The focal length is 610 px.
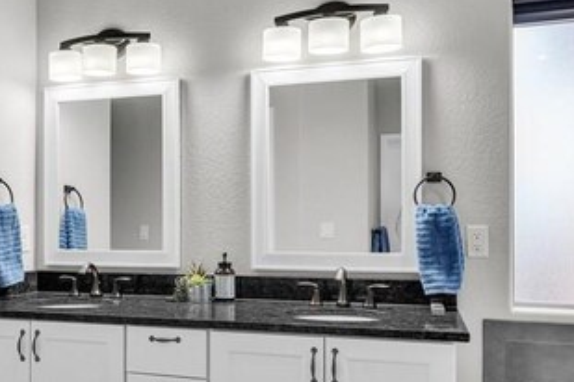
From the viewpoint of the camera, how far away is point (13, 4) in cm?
286

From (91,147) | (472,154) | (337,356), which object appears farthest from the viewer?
(91,147)

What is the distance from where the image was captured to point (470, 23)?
2506 mm

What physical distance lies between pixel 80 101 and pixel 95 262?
0.78 meters

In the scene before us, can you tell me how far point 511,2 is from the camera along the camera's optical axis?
97.9 inches

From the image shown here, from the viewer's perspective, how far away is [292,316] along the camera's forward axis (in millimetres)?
2240

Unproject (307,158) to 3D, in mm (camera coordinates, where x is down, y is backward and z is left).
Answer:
(-136, -2659, -83)

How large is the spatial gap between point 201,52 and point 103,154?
67cm

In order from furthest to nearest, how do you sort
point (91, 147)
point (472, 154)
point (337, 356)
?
point (91, 147) > point (472, 154) > point (337, 356)

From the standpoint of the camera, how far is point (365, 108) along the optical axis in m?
2.60

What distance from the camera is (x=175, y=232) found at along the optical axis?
276cm

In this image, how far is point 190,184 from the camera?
9.12 ft

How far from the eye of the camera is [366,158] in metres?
2.59

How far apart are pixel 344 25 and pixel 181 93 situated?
79 cm

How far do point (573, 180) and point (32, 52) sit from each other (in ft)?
8.25

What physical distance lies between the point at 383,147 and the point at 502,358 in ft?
3.10

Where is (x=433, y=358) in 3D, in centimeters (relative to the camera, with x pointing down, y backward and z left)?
(52, -190, -45)

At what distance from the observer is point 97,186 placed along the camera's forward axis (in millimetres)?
2891

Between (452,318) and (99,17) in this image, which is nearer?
(452,318)

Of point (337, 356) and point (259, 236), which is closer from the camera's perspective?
point (337, 356)

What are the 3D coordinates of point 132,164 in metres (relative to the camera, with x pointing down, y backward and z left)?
(-0.12, -2.84, 0.72)

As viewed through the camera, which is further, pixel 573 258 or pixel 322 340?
pixel 573 258

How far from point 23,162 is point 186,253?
91 centimetres
